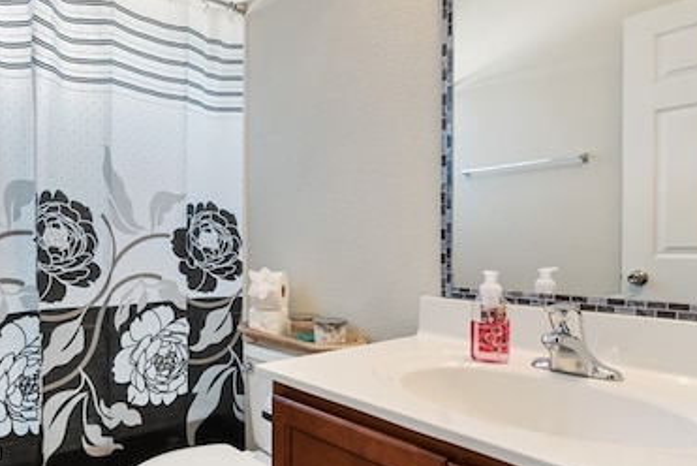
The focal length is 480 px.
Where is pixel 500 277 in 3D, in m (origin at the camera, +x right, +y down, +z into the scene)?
(0.34, 0.11, 1.19)

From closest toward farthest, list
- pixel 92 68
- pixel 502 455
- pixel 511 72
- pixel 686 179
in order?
pixel 502 455 → pixel 686 179 → pixel 511 72 → pixel 92 68

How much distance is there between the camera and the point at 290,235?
5.51 ft

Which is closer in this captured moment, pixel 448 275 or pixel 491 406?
pixel 491 406

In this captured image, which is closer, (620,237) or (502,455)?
(502,455)

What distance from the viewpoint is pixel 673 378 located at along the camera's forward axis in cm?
96

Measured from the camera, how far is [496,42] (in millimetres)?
1225

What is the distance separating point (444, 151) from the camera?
1.29 m

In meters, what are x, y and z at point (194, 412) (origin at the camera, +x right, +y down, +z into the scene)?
(-0.58, 0.67, 1.68)

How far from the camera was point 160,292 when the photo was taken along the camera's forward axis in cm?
159

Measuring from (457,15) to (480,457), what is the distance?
1.04m

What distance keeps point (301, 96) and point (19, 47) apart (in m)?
0.89

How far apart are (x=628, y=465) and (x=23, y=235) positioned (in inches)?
58.8

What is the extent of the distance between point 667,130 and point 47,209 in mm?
1549

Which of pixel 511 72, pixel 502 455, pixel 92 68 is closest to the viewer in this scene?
pixel 502 455

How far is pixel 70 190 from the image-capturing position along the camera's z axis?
140 centimetres

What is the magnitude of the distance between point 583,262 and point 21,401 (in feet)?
5.07

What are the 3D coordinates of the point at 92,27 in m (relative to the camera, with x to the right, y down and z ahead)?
(-0.84, -0.68, 1.47)

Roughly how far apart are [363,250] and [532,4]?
729 millimetres

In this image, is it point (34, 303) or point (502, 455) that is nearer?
point (502, 455)

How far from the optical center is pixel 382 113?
4.65 ft

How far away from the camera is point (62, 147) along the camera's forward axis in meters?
1.39

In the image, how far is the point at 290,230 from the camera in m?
1.68
